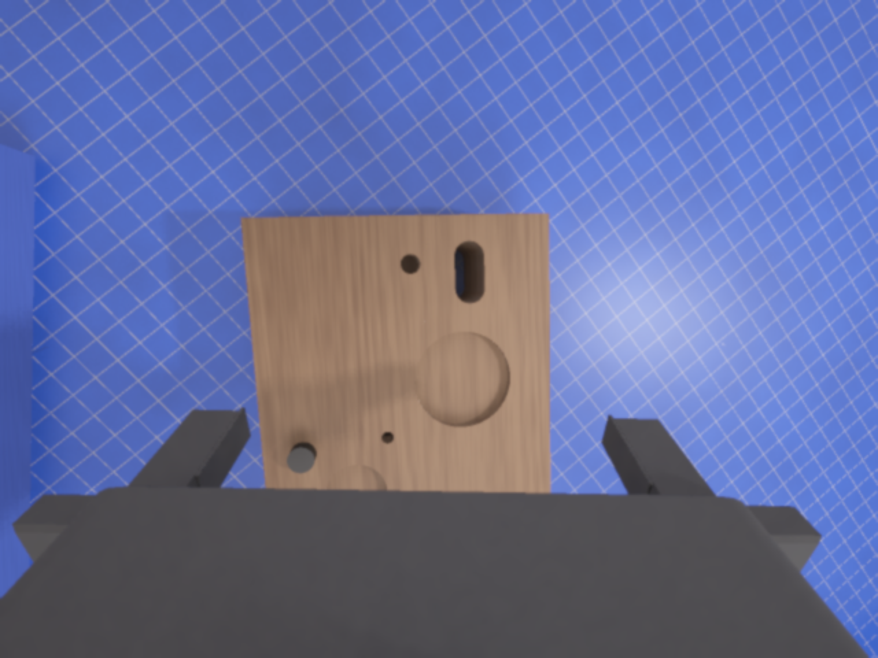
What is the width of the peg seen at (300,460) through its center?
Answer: 11 millimeters.
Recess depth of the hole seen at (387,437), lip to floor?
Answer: 9 millimeters.
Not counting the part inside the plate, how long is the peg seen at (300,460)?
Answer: 6 millimeters.
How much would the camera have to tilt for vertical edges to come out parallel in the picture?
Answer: 79°.
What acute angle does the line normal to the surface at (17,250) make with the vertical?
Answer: 90°.
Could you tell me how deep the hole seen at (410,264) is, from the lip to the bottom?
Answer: 10 millimeters.
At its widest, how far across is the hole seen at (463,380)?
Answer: 42 millimeters.
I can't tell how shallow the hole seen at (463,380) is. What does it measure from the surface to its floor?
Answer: 4 millimeters.
